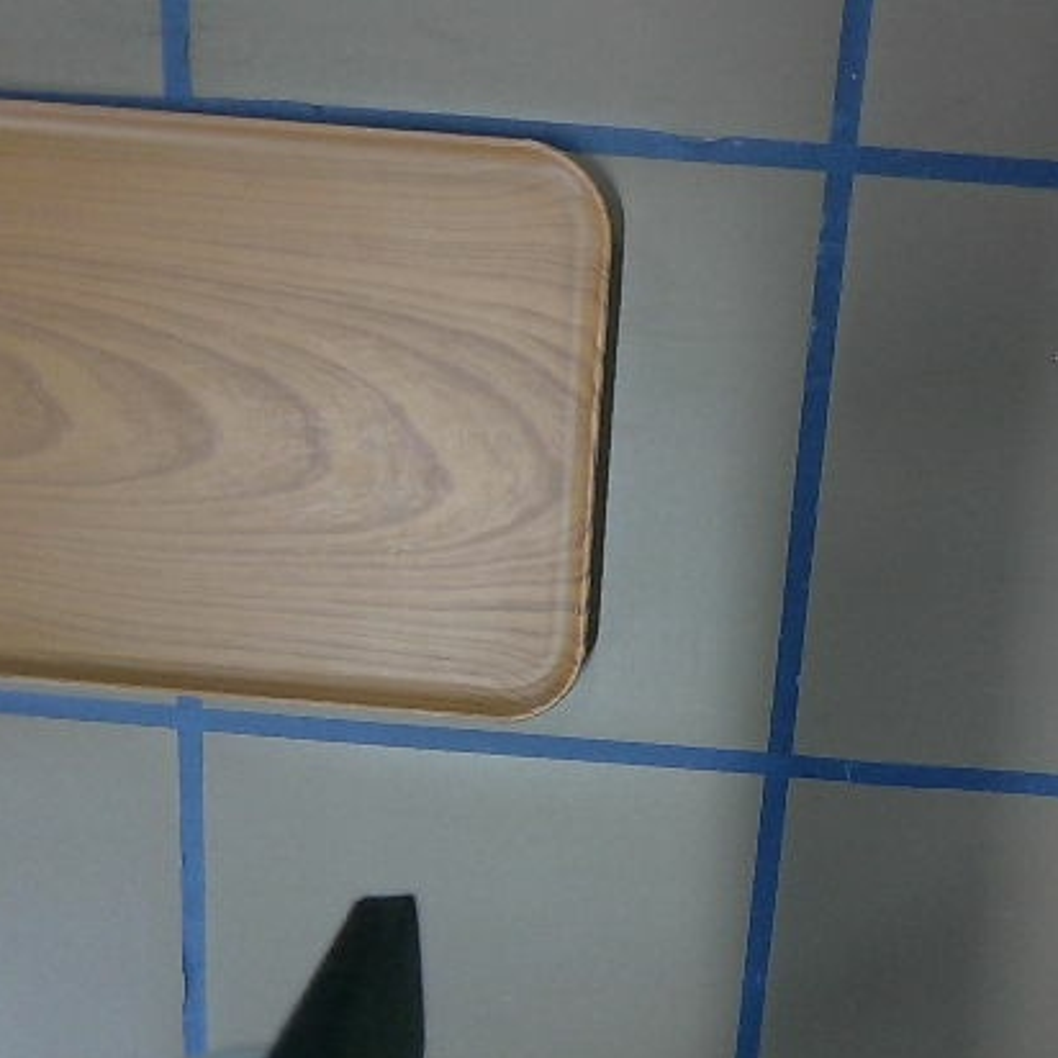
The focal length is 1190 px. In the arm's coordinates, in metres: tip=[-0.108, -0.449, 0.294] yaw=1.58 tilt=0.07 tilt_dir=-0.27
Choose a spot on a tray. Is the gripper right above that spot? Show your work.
Tray: pixel (227, 399)
Where the gripper would land: (735, 495)
Gap right in the image: about -0.195 m
Gap up in the image: about 0.042 m
Image right, in the arm's axes = (cos(yaw), sin(yaw)) = (cos(1.58), sin(1.58)) = (-0.009, 1.000)
Image up, in the arm's axes = (-sin(yaw), cos(yaw)) = (-1.000, -0.009)
Move = gap right * image right + gap up * image up = -0.195 * (-0.009, 1.000) + 0.042 * (-1.000, -0.009) = (-0.040, -0.195) m
Goal = tip + move = (-0.108, -0.449) + (-0.040, -0.195) = (-0.148, -0.644) m
Length of the move = sqrt((-0.040)^2 + (-0.195)^2) = 0.199 m
Lined up (within 0.02 m)? 0.199 >= 0.02, so no
